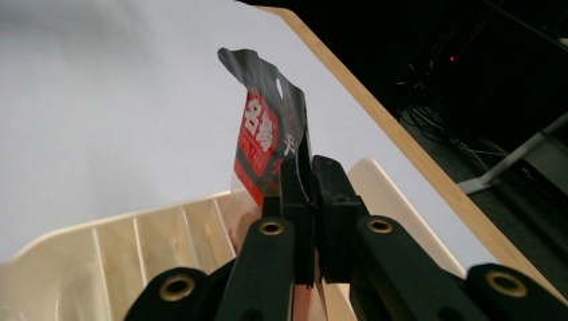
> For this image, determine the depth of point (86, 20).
38.8 cm
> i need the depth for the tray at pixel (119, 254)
19.1 cm
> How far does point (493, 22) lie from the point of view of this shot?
89.4 cm
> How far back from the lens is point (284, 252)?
6.1 cm
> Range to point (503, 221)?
140.6 cm
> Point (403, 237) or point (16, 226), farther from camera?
point (16, 226)
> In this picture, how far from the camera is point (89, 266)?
19.4 cm
